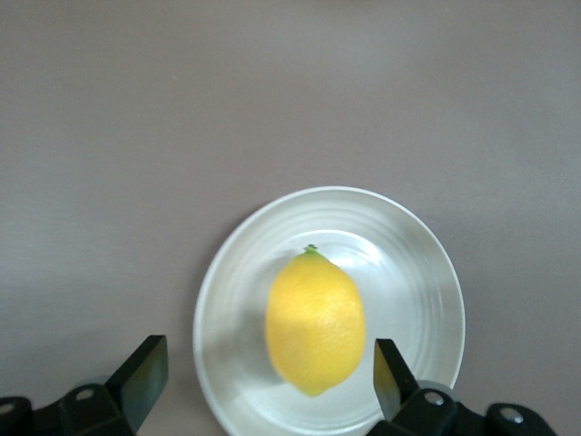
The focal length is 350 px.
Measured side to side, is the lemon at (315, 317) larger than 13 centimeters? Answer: No.
